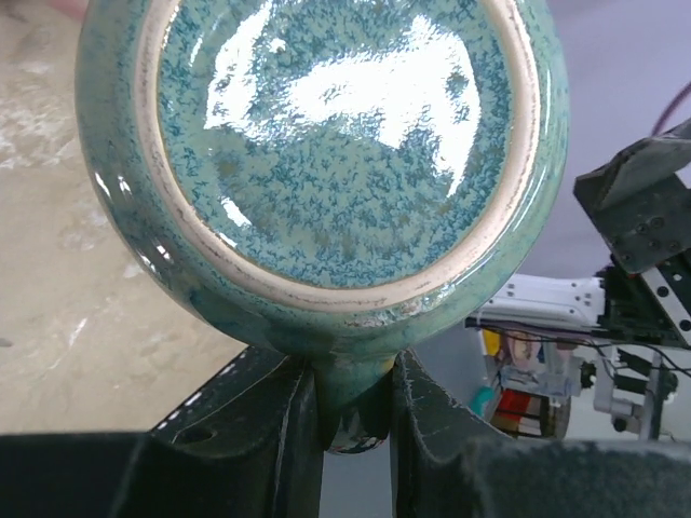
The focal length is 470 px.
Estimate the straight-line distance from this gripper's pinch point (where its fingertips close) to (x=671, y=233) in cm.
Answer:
19.1

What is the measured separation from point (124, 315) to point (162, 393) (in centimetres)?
8.5

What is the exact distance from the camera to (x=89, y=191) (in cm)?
39.4

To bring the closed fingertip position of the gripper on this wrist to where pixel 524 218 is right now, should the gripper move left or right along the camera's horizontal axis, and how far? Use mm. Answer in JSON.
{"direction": "right", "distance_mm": 31}

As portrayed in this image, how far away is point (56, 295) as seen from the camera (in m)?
0.380

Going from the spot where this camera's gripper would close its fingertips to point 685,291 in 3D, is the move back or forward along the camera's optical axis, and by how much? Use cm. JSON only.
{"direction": "forward", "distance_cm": 8.4}

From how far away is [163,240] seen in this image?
0.280 ft

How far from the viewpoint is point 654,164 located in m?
0.202

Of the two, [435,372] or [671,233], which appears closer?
[671,233]

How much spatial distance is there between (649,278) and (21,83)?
43.9 cm

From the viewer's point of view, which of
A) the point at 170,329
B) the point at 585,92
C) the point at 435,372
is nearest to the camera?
the point at 170,329

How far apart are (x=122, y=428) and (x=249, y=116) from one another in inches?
16.52

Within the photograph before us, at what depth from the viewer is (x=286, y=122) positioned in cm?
8.6

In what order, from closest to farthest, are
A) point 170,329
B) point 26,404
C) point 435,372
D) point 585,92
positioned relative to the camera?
point 26,404 → point 170,329 → point 585,92 → point 435,372

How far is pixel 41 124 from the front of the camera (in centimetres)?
36.7

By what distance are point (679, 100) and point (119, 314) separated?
2.345ft

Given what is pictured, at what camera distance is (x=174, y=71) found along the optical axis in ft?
0.266

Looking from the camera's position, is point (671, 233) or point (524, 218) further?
point (671, 233)

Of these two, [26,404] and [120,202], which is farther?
[26,404]

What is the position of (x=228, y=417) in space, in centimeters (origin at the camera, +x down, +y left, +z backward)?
(2.7, 2.0, -8.1)

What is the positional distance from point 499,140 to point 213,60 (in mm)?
54

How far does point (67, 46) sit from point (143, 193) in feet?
1.245

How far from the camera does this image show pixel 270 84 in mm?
86

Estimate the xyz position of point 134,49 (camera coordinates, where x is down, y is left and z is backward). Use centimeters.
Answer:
(-3.5, 3.5, -7.9)

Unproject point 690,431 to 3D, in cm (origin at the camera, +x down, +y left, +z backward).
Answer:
(93.8, -187.9, -234.4)

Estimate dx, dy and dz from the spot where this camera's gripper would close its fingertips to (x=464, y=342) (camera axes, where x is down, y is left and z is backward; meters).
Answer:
(0.149, -0.246, -0.801)

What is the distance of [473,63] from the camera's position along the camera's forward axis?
0.286 feet
